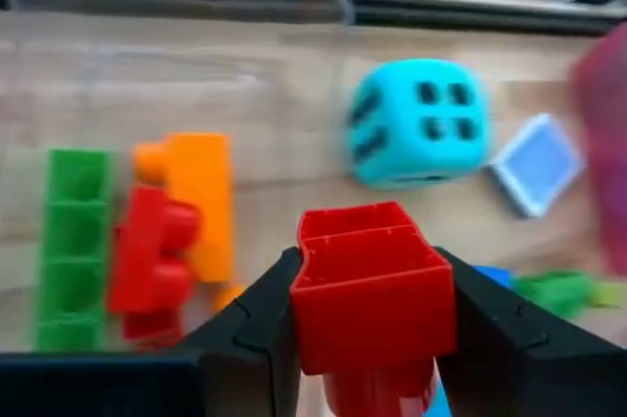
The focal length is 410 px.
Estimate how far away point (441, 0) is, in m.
0.385
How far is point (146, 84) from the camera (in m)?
0.295
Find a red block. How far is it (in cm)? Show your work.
Position in the image: (372, 296)
Edge pixels: (290, 295), (451, 278)
Size in pixels = √((451 − 290)² + (295 − 278)²) = 162 px
Actual size ≈ 3.1 cm
Distance from the camera = focal length × actual size / size in pixels = 410 × 3.1 / 162 = 7.8 cm
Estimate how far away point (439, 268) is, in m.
0.079
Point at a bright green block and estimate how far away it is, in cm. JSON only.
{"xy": [77, 216], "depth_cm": 23.0}
